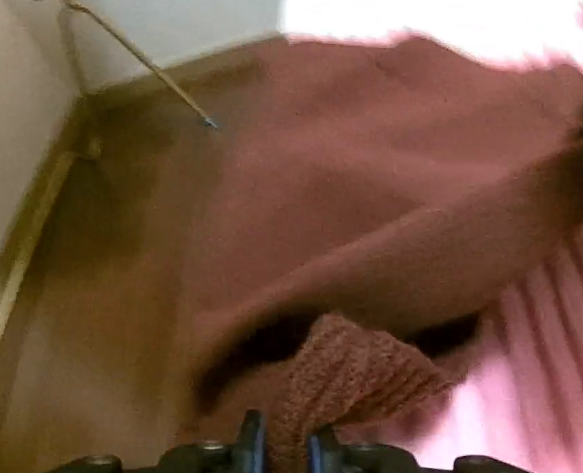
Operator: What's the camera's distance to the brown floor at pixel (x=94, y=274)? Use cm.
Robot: 150.1 cm.
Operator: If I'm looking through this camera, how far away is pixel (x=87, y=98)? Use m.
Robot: 2.056 m.
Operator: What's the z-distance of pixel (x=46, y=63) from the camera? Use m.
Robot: 1.894 m.
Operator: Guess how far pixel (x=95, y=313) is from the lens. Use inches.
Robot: 54.6 in.
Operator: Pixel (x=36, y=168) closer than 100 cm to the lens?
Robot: No.
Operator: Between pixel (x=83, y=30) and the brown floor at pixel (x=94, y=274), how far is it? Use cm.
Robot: 101.8 cm.
